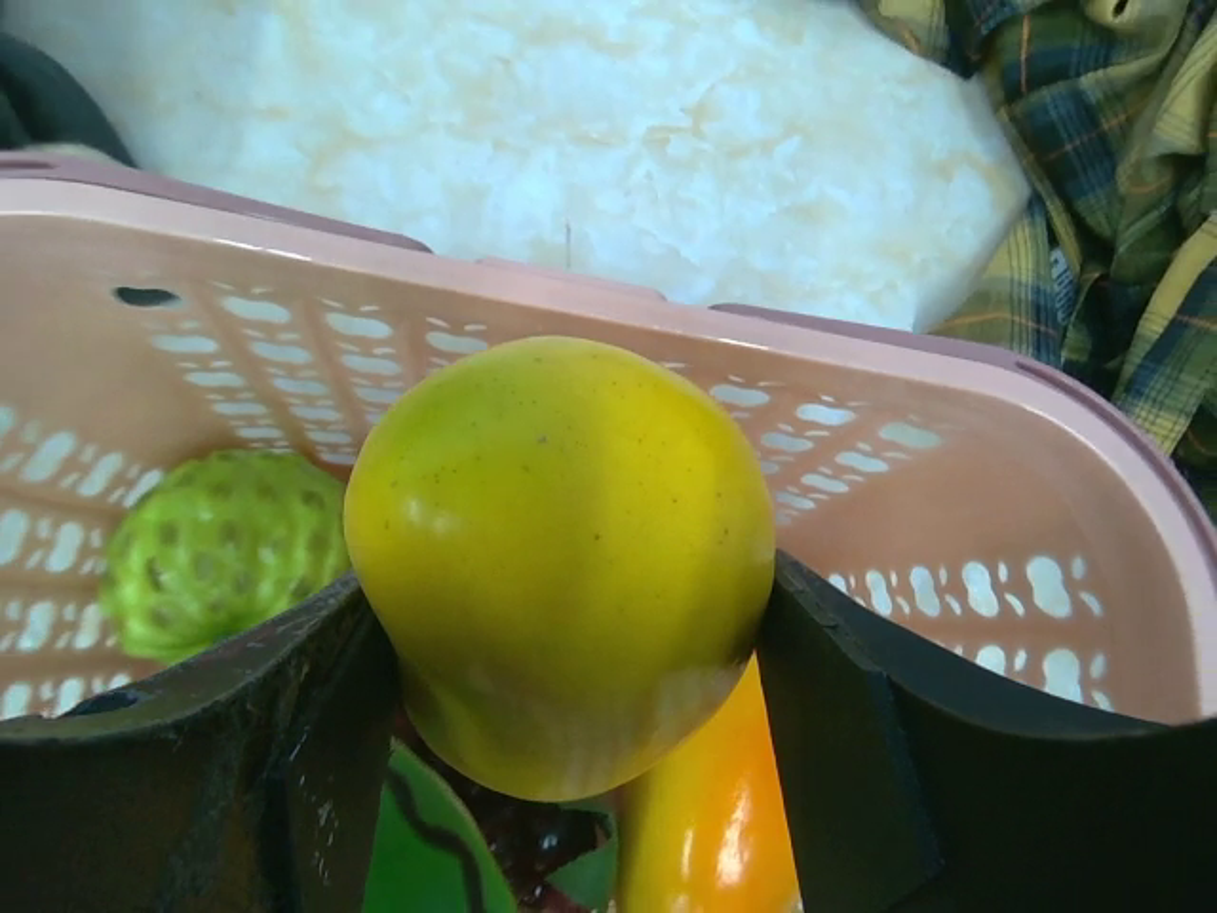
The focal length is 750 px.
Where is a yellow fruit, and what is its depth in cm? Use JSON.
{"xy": [560, 514], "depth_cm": 9.6}
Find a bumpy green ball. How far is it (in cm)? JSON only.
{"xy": [234, 537], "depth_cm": 20.9}
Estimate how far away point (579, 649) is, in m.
0.10
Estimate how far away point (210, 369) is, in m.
0.19
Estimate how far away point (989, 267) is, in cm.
35.0
